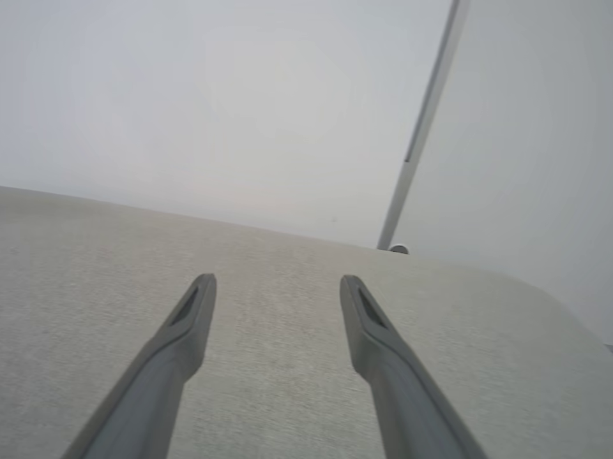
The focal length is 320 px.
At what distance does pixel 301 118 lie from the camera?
558 mm

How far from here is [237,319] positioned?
0.270 meters

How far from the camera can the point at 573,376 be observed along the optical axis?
30.1cm

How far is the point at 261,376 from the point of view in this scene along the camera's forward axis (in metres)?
0.227

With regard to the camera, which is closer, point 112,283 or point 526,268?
point 112,283

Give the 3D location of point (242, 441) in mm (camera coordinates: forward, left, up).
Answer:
(188, 39, -130)

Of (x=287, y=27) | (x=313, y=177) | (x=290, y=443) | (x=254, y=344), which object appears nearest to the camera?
(x=290, y=443)

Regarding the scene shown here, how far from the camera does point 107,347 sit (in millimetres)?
221

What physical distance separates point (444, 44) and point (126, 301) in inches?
22.46

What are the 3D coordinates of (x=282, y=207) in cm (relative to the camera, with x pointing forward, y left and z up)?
(63.3, 4.8, 4.4)

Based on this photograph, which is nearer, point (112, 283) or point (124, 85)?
point (112, 283)

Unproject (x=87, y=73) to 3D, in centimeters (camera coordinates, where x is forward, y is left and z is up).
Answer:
(52.0, 39.1, 28.1)

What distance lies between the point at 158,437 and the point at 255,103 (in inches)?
21.90

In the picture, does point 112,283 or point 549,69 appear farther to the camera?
point 549,69

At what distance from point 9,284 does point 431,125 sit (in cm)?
62.3

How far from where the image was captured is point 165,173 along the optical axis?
1.960 ft

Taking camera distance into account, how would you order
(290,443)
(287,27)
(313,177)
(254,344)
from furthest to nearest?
(313,177)
(287,27)
(254,344)
(290,443)

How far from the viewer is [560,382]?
11.44 inches

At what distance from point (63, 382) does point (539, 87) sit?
72.4cm

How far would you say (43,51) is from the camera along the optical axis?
0.504m

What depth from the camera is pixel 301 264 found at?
1.204 feet

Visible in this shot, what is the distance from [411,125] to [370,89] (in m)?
0.096

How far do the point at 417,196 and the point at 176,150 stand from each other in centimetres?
47.1
